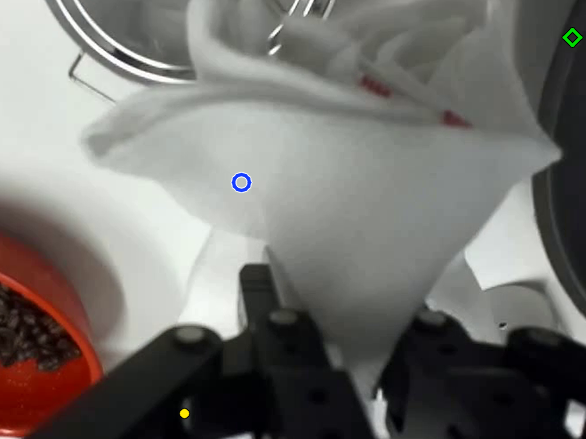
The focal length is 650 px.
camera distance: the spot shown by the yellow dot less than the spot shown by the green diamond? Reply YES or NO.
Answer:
YES
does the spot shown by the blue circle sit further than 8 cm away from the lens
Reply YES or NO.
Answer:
YES
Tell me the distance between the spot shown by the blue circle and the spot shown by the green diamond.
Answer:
roughly 11.9 cm
